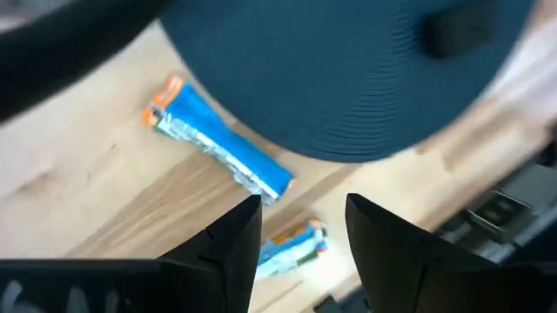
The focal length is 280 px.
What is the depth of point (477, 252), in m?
0.301
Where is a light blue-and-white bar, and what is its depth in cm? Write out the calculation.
Pixel: (291, 248)
Edges: (282, 235), (297, 266)
Apparent span = sqrt((297 - 282)**2 + (266 - 235)**2) = 34 px
Real span ~ 3.1 cm
Distance from the camera = focal length * real span / apparent span = 280 * 3.1 / 34 = 25.5 cm
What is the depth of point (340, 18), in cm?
22.9
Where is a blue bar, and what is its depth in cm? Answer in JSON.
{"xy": [218, 148], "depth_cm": 20.4}
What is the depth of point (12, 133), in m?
0.187
